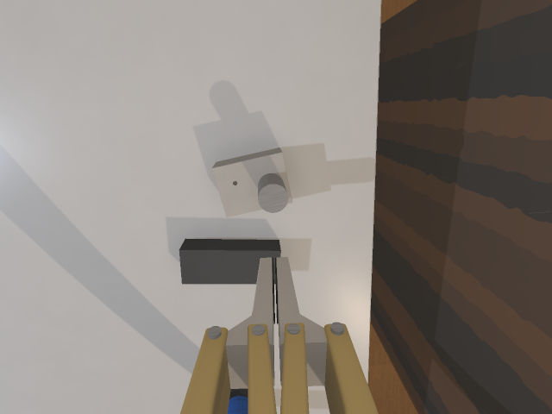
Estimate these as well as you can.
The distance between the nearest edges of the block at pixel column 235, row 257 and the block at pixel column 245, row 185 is 5.8 centimeters.
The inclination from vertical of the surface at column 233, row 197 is 90°.
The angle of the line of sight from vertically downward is 20°.
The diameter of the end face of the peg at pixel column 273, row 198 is 3.7 centimeters.
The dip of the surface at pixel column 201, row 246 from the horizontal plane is 88°.
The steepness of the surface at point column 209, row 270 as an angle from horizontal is 0°.
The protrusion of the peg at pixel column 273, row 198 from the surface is 5.7 centimeters.
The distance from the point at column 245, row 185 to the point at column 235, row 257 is 12.0 centimeters.
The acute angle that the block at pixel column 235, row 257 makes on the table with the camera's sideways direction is 3°.
